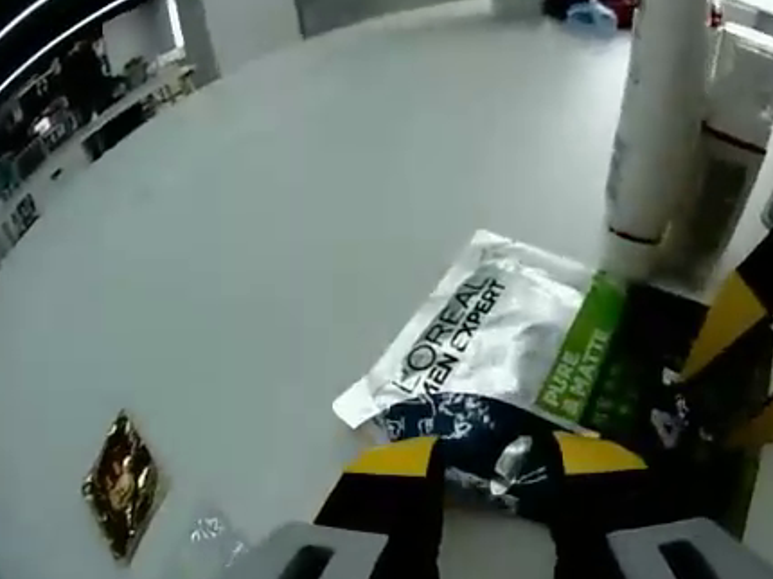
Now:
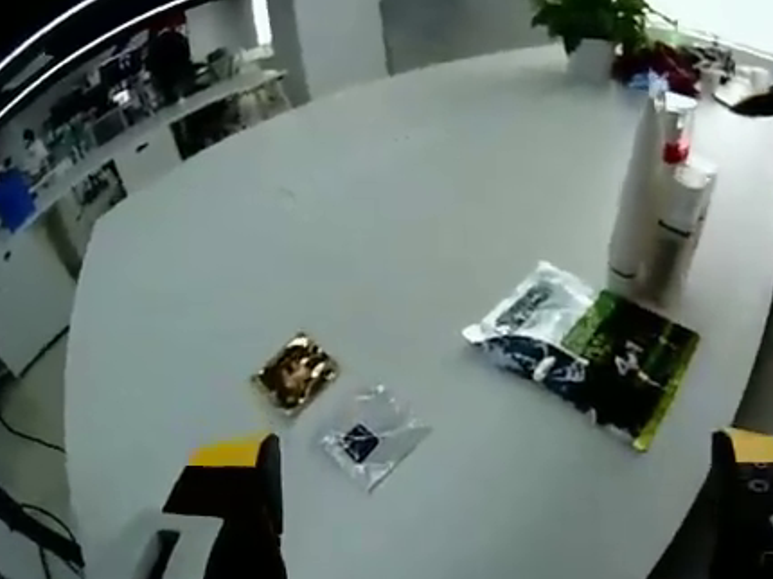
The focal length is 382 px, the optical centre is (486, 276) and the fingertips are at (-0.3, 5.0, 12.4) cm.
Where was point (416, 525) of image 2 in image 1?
out of view
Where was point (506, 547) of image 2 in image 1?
out of view
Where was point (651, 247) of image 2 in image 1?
[690, 179]
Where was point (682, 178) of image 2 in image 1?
[744, 44]
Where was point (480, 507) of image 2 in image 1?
out of view
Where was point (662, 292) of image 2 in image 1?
[703, 261]
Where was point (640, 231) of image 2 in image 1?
[673, 149]
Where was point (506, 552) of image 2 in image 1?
out of view
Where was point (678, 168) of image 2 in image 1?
[731, 32]
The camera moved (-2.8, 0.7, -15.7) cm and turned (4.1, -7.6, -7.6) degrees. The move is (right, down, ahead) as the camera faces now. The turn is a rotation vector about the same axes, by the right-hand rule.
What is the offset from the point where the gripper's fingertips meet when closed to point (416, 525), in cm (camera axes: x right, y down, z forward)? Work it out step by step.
Match in image 1: out of view, so can't triangulate
Depth ≈ 18.9 cm
Right of the camera ≈ -4.2 cm
Down from the camera ≈ 14.8 cm
Offset = (right, down, depth) - fingertips = (-4.2, 14.8, 18.9) - (-0.3, 5.0, 12.4) = (-3.9, 9.8, 6.5) cm
Would the fingertips close on that exact spot? no
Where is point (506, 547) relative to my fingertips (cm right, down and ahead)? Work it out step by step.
Match in image 1: out of view, so can't triangulate
Depth ≈ 17.8 cm
Right of the camera ≈ 1.1 cm
Down from the camera ≈ 15.5 cm
Offset = (right, down, depth) - fingertips = (1.1, 15.5, 17.8) - (-0.3, 5.0, 12.4) = (1.4, 10.5, 5.4) cm
Would the fingertips close on that exact spot? no
